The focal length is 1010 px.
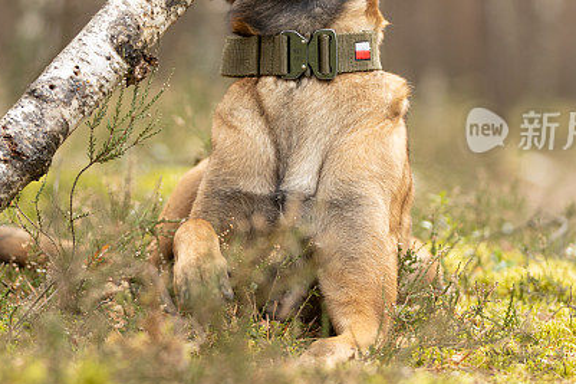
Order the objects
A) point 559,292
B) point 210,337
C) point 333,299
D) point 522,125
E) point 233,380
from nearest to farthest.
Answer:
point 233,380, point 210,337, point 333,299, point 559,292, point 522,125

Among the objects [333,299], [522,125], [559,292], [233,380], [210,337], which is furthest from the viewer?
[522,125]

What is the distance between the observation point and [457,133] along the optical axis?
10802mm

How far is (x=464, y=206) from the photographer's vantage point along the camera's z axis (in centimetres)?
619

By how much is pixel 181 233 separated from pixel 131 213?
1.34 feet

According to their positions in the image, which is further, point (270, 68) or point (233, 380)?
point (270, 68)

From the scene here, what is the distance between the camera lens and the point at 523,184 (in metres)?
7.94

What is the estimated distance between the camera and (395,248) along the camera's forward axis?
3953 millimetres

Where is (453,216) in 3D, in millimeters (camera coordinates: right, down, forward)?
(961, 139, 5999)

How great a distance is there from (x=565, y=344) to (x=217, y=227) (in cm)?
145

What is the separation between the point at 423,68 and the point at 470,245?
547 inches

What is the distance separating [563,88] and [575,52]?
52.7 inches

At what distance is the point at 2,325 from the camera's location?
349cm

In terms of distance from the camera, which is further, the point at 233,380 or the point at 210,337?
the point at 210,337

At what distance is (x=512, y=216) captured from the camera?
6462 mm

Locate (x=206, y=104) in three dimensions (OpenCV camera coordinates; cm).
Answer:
(-71, -76, 870)

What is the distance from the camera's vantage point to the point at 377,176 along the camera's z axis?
385 centimetres

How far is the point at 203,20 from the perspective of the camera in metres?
13.1

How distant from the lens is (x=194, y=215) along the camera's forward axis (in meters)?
3.88

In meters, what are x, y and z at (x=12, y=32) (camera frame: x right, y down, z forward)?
(-3.52, -2.03, 12.55)

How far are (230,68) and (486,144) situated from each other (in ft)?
20.9

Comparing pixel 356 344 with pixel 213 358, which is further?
pixel 356 344

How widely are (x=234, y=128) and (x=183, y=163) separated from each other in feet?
10.6
